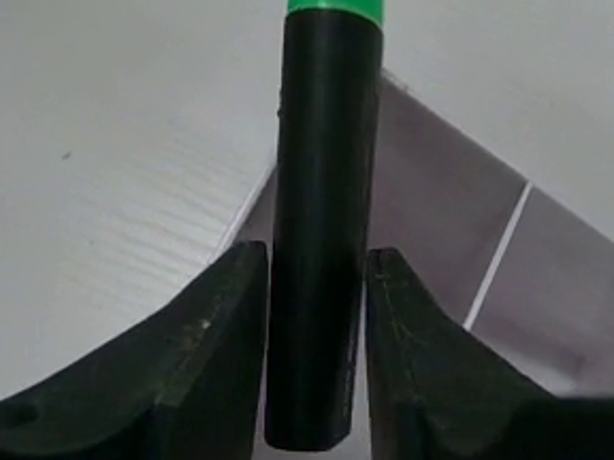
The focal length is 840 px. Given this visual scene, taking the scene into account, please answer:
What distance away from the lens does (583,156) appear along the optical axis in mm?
298

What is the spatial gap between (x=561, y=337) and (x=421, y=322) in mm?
168

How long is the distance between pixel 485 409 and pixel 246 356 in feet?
0.176

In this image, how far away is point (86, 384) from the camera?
8.7cm

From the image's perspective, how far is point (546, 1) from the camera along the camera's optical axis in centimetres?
31.5

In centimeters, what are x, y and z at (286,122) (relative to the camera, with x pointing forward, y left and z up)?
(13.8, 0.3, 1.8)

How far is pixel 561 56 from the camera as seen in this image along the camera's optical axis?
1.013 feet

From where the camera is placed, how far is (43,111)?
1.008 feet

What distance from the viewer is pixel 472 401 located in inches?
3.16

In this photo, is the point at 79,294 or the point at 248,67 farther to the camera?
the point at 248,67

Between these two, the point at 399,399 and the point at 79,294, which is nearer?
the point at 399,399

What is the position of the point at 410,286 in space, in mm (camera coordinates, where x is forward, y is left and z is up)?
(121, -15, -8)

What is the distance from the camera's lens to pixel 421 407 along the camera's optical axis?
0.078 metres

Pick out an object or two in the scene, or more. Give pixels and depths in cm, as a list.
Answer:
- white grid box [587, 282]: 21.2 cm
- green highlighter [331, 69]: 13.6 cm

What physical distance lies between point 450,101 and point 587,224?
12.7 cm

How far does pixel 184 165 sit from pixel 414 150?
0.134 m

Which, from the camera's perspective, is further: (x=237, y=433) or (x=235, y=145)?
(x=235, y=145)

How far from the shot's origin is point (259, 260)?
13.8 cm
